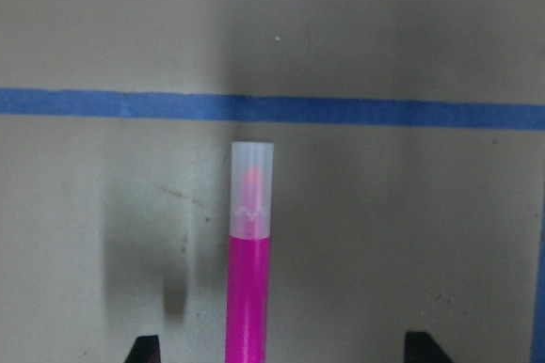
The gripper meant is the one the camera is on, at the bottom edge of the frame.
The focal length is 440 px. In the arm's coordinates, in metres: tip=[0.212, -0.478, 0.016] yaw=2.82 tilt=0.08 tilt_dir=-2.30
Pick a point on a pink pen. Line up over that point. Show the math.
Pink pen: at (249, 310)
Spot straight below the gripper: (276, 330)
Error right in the picture: about -0.011 m
Error up in the picture: about 0.011 m
Picture right, in the arm's axes = (cos(yaw), sin(yaw)) = (cos(2.82), sin(2.82)) = (-0.949, 0.316)
Picture up, in the arm's axes = (-sin(yaw), cos(yaw)) = (-0.316, -0.949)
Move = error right * picture right + error up * picture up = -0.011 * (-0.949, 0.316) + 0.011 * (-0.316, -0.949) = (0.007, -0.014) m
New position = tip + move = (0.212, -0.478) + (0.007, -0.014) = (0.219, -0.492) m
Length of the move = sqrt(0.007^2 + (-0.014)^2) = 0.016 m
Already lined up (within 0.02 m)? 0.016 < 0.02, so yes
